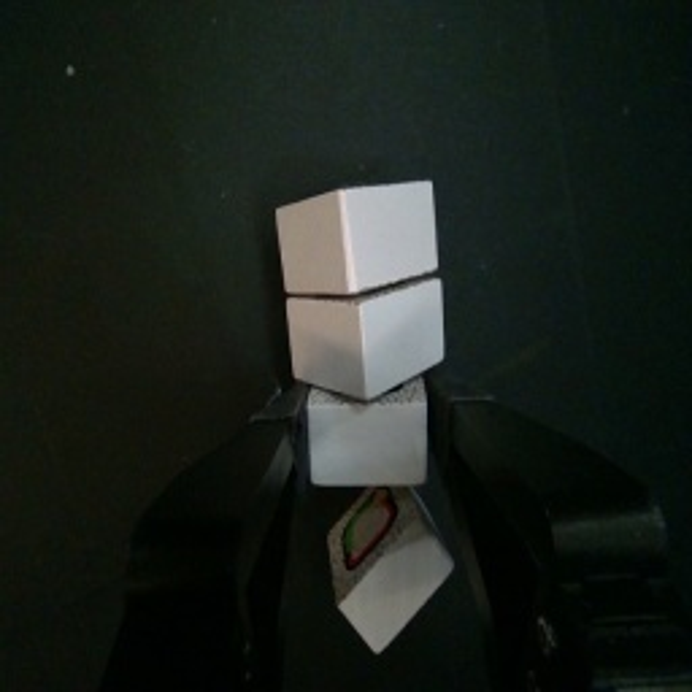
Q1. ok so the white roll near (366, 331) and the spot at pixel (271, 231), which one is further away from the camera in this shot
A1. spot at pixel (271, 231)

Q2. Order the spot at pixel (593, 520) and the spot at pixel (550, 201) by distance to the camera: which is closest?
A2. spot at pixel (593, 520)

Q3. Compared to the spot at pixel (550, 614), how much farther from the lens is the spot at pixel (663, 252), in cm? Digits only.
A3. 9.9

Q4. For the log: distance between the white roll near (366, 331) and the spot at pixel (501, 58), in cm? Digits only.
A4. 10.3

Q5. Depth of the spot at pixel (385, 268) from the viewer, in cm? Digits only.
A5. 11.9

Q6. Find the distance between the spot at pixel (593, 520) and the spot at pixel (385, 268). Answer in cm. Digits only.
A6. 6.8

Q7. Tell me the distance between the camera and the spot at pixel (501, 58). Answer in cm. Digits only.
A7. 15.7

